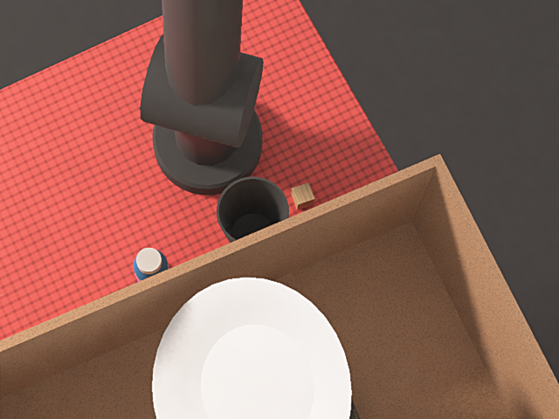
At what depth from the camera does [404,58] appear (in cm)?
260.1

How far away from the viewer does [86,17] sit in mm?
2615

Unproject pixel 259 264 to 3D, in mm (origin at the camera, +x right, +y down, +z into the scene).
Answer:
(-23, 65, 1428)

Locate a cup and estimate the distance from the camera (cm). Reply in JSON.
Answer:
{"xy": [251, 207], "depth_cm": 154.7}

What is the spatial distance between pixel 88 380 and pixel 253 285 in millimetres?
316

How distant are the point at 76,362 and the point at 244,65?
0.426 m

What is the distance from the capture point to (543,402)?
1331 mm

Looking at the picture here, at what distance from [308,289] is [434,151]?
1066 mm

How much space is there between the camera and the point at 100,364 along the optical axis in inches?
59.24

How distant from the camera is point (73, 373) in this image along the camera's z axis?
4.924ft

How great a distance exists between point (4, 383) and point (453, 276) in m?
0.556

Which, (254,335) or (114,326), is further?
(114,326)

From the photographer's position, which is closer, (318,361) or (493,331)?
(318,361)

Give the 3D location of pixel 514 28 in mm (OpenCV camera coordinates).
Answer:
(513, -395, 2627)

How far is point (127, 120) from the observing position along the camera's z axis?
63.17 inches

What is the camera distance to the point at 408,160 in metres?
2.533

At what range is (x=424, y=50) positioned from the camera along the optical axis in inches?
102.66

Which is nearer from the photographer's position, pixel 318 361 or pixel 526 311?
pixel 318 361
